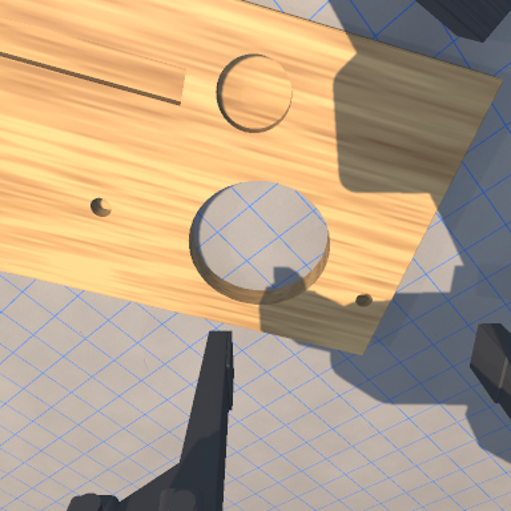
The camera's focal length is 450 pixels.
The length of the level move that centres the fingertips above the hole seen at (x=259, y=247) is 2.9 cm.
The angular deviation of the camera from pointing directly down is 31°.
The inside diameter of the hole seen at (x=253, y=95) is 2.5 cm.
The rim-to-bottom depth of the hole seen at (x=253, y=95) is 0.6 cm.
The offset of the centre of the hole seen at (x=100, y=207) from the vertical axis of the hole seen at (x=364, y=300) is 10.9 cm.
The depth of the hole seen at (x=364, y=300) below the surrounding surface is 0.8 cm.
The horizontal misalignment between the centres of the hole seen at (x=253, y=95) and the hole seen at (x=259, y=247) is 5.6 cm.
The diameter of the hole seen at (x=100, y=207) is 0.8 cm.
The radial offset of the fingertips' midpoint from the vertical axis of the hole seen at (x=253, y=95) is 6.4 cm.
